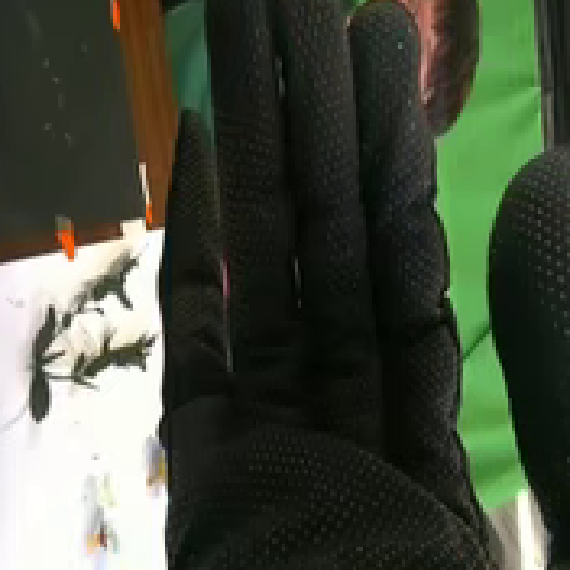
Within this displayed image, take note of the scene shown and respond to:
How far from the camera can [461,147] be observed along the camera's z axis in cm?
133.8

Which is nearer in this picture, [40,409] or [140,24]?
[40,409]

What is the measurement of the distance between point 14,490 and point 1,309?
0.056m

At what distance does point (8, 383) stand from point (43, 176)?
83 millimetres

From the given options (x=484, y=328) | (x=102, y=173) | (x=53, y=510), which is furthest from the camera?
(x=484, y=328)

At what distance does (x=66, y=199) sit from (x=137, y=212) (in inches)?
3.92

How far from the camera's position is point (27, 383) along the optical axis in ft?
0.712

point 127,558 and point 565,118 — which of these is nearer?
point 127,558

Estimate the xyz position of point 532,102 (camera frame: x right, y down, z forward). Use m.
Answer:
(0.917, -0.381, 1.301)

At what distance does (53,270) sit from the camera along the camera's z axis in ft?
0.806

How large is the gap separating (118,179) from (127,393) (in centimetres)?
11.0

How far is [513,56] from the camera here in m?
1.311

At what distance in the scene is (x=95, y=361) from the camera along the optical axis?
27.4 cm

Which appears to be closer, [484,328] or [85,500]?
[85,500]

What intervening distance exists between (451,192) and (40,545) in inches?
54.98

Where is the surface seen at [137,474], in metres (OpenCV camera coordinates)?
(-0.121, 0.088, 0.307)

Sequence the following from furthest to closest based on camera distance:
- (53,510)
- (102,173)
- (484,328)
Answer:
1. (484,328)
2. (102,173)
3. (53,510)

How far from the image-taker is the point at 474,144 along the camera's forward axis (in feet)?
4.363

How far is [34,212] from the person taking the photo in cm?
23.7

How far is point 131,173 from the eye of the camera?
1.192 feet

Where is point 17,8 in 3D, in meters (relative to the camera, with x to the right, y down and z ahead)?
(-0.173, -0.101, 0.247)

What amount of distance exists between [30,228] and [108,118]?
121 millimetres

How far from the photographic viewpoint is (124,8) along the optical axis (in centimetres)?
39.9
